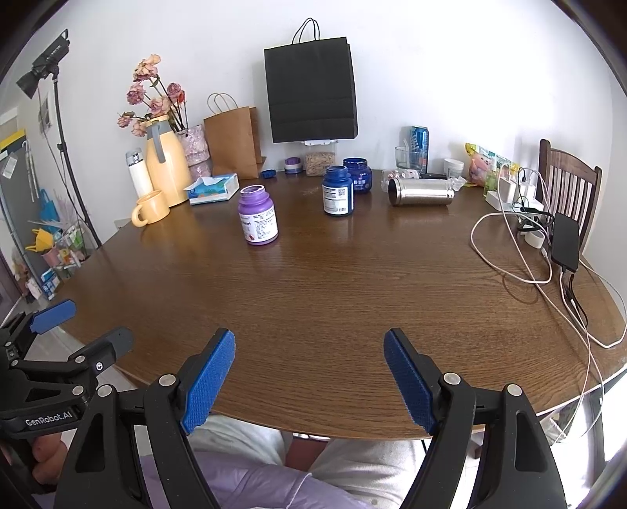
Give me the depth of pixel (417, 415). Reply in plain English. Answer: Pixel (417, 415) sits about 6.6 centimetres away.
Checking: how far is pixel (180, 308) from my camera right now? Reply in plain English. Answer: It's 31.7 centimetres away.
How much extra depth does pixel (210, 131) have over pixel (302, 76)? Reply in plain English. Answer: Pixel (210, 131) is 20.3 centimetres farther back.
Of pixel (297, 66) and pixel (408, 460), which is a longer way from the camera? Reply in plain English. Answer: Pixel (297, 66) lies farther out.
